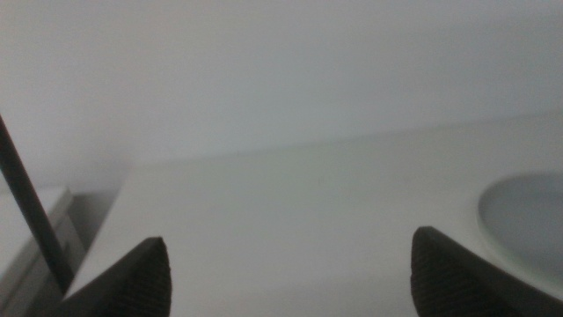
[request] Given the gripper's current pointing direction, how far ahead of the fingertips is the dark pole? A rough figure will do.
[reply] About 23 centimeters
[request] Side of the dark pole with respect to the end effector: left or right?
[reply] Left
